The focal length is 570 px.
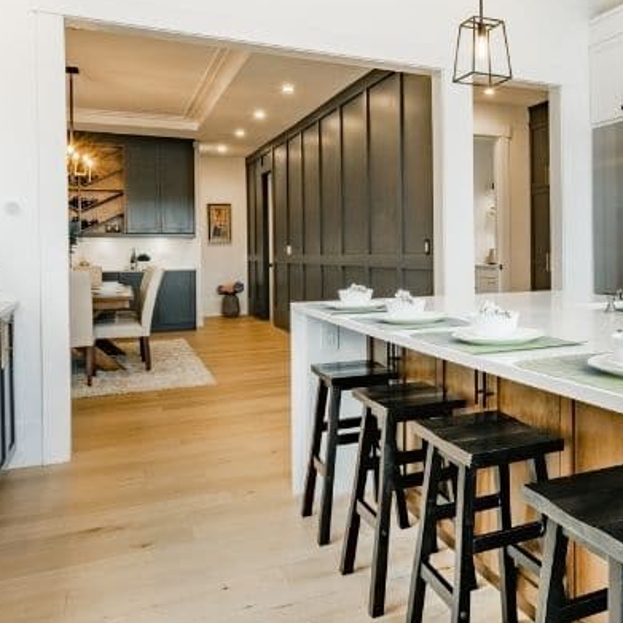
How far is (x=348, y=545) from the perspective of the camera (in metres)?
2.09

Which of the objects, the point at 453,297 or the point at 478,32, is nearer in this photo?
the point at 478,32

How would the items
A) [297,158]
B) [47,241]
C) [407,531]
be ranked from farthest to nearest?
[297,158] → [47,241] → [407,531]

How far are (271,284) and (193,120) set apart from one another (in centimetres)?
268

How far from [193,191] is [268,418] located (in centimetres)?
482

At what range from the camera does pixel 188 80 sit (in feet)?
18.2

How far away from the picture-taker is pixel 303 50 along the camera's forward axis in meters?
3.42

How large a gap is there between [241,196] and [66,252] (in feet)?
22.7

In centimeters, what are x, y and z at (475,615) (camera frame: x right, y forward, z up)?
(49, 191, -92)

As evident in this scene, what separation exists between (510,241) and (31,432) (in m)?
5.05

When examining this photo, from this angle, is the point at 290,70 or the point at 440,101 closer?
the point at 440,101

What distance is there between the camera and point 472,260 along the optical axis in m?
4.15

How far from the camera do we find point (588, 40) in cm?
437

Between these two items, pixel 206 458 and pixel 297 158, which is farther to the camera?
pixel 297 158

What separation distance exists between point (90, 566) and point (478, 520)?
1.40 meters

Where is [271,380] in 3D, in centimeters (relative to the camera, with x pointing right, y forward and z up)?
(-36, 494, -56)

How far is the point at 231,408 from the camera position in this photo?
13.4ft

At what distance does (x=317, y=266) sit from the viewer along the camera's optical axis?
661 cm

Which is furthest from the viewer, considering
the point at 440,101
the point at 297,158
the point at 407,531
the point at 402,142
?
the point at 297,158

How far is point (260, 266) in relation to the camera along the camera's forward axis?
897 centimetres

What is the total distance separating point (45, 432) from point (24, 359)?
0.41 m

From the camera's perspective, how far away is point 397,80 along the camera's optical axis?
4677 mm

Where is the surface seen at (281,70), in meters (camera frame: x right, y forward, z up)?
(-0.27, 4.83, 2.12)
